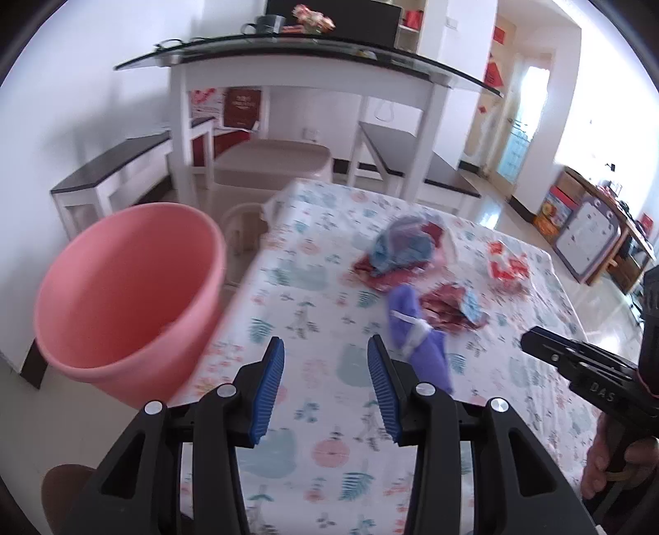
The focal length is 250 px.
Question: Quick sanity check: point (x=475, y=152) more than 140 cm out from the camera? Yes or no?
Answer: Yes

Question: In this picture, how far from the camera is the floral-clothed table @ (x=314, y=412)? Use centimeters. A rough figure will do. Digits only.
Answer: 16

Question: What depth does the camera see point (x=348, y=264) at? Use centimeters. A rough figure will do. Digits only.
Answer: 28

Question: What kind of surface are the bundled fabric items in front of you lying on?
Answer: They are lying on a surface covered with a white cloth printed with flowers and leaves.

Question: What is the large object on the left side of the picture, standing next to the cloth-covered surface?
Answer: It is a large pink plastic tub.

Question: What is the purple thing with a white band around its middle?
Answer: A bundled piece of purple fabric

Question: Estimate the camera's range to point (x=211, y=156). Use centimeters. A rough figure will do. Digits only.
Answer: 121

